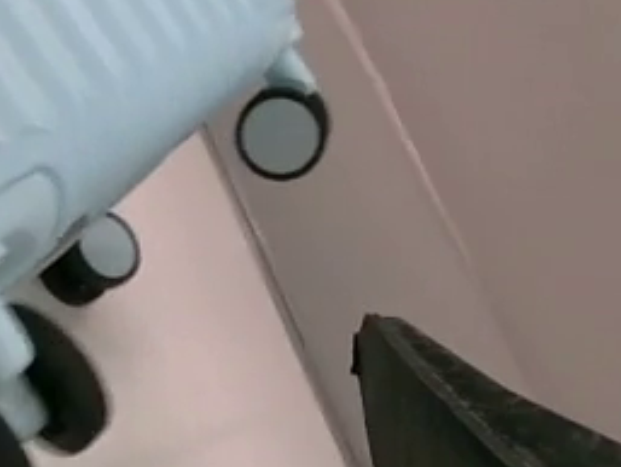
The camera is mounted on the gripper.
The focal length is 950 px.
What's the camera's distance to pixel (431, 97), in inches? about 35.7 inches
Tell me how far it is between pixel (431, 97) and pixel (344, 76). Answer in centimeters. about 9.0 centimeters
